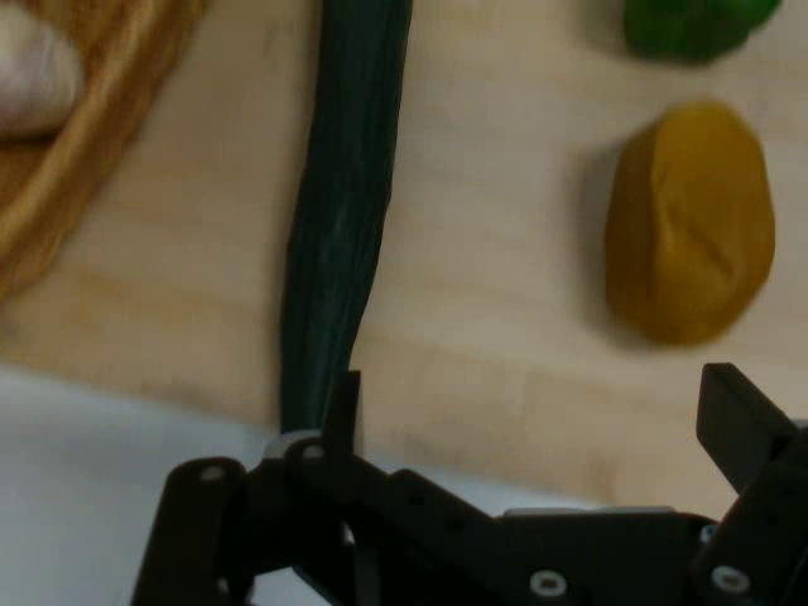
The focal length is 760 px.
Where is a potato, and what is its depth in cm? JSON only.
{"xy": [689, 227], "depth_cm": 27.8}
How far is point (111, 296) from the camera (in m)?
0.30
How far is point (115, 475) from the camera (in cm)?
28.3
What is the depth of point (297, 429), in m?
0.28
